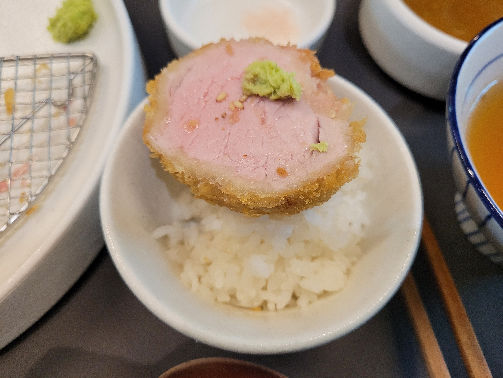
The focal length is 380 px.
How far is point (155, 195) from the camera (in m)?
0.126
